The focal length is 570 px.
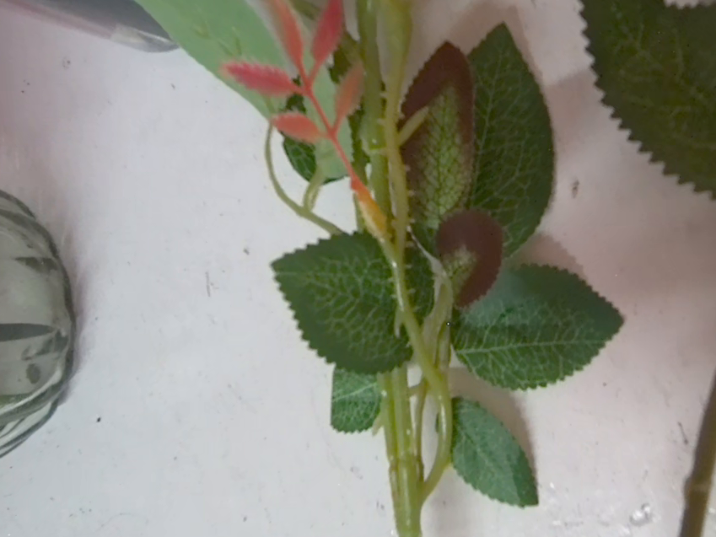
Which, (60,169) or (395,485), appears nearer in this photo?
(395,485)

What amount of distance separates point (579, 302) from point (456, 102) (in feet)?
0.172

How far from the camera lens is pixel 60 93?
0.249 metres

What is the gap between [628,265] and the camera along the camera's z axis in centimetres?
12.3

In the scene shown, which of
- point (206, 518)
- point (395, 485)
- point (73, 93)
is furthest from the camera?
point (73, 93)

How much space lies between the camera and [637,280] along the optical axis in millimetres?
122

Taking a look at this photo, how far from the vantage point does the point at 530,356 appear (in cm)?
13.4

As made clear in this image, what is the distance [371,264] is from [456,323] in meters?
0.029

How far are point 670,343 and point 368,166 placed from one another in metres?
0.078

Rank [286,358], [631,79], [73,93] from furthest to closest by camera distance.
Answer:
[73,93] → [286,358] → [631,79]

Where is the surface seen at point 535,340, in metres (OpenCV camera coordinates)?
(0.044, 0.017, 0.134)

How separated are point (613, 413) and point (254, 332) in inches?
4.58

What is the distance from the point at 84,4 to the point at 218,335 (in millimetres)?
97

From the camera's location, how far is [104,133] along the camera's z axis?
235mm

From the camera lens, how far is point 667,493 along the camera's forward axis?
4.71 inches

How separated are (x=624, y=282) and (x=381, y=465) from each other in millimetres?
88

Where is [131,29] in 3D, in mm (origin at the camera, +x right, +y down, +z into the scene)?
(-65, -68, 196)

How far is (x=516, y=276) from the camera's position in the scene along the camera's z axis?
0.134 metres

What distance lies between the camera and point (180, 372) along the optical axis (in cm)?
21.9

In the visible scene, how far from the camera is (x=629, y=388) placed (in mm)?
124

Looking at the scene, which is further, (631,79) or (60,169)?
(60,169)

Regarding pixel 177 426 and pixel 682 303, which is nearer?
pixel 682 303

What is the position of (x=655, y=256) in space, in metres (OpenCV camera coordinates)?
(0.069, -0.003, 0.119)
